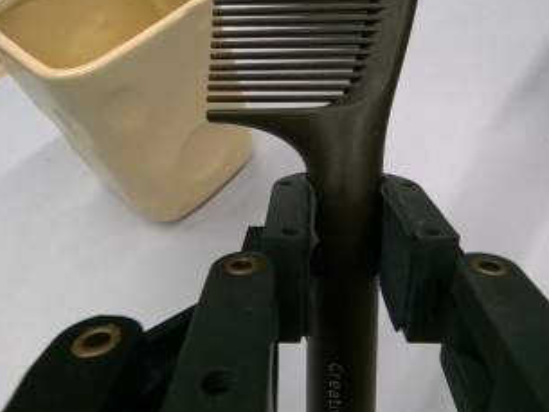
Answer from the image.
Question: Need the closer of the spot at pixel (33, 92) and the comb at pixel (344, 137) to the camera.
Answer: the comb at pixel (344, 137)

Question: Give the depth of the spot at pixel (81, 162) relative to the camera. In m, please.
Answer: roughly 0.274 meters

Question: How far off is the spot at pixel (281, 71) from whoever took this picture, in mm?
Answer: roughly 92 millimeters

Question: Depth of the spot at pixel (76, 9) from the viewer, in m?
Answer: roughly 0.204 meters

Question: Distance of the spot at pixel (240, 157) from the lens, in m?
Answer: roughly 0.238 meters

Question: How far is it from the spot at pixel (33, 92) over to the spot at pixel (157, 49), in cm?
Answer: roughly 6.2 centimeters

